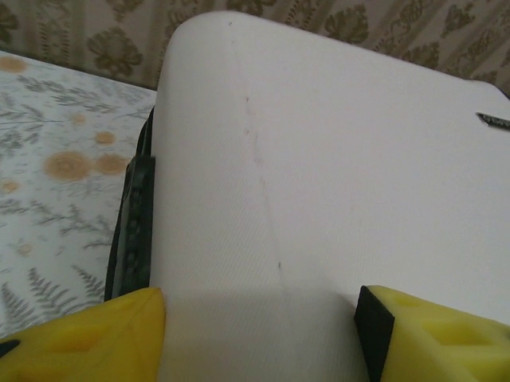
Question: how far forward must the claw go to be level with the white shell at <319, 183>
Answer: The approach depth from the fingertips to the white shell at <319, 183> is about 0.055 metres.

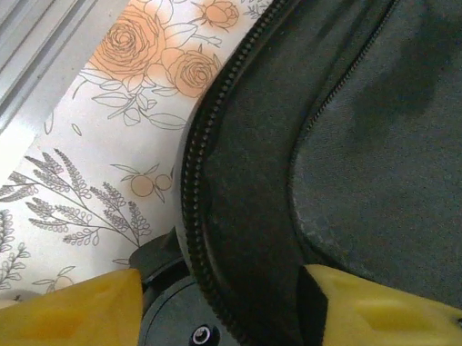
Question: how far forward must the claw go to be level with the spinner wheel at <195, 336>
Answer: The approach depth from the fingertips to the spinner wheel at <195, 336> is about 0.022 metres.

